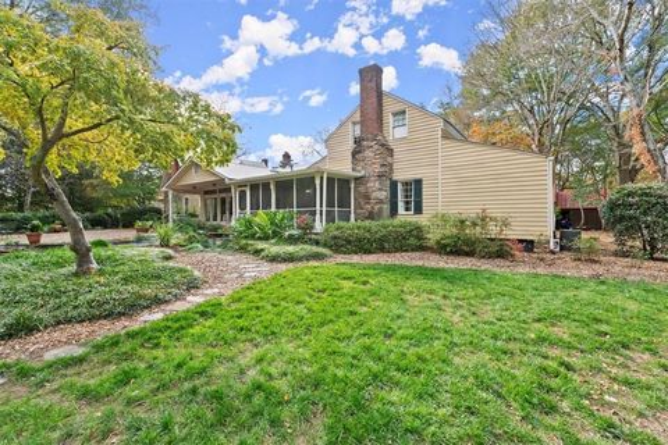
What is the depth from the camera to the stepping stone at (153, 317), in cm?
437.3
